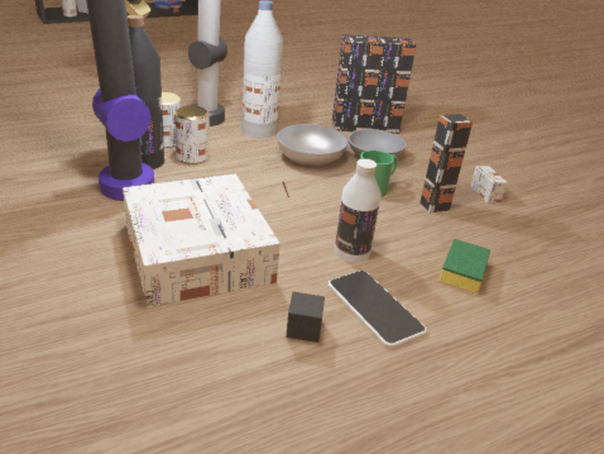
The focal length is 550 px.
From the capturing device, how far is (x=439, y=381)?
0.755 metres

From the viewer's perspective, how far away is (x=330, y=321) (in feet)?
2.713

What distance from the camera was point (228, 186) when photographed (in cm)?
97.3

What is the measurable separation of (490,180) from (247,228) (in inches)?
21.62

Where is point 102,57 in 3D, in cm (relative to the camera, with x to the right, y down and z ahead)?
(-34.1, -29.0, 90.8)

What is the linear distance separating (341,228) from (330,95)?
795 mm

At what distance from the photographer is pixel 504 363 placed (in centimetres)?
79.5

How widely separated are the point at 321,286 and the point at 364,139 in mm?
550

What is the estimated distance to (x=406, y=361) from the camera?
0.779 metres

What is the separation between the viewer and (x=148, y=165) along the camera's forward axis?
1.148 metres

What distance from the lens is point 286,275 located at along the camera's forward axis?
0.907 meters

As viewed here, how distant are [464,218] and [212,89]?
66.3 centimetres

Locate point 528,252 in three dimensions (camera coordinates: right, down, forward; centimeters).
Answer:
(39.9, 4.3, 102.9)

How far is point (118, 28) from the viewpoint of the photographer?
2.913 ft

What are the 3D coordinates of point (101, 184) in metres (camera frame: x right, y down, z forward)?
(-0.388, -0.083, 1.039)

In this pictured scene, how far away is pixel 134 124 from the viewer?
3.211ft
